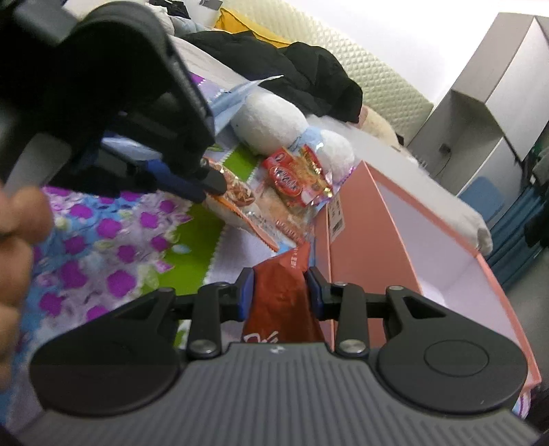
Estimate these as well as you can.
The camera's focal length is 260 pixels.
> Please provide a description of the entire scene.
Black gripper fingers occupy the foreground, with a red packet between them and an open reddish-orange box with a pale interior to the right. Further shiny packets lie on a surface covered with floral-patterned fabric. Behind them are rounded white and grey items, a heap of black cloth and some yellow fabric, with pale cabinet-like furniture in the upper right.
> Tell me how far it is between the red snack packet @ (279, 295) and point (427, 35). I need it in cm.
226.0
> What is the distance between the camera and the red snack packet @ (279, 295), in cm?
11.8
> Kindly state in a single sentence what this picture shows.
The picture shows a black gripper positioned around a red packet beside an open reddish-orange box, on a surface with floral fabric and assorted items.
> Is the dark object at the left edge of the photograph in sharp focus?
No, the dark object at the left edge is noticeably blurred.
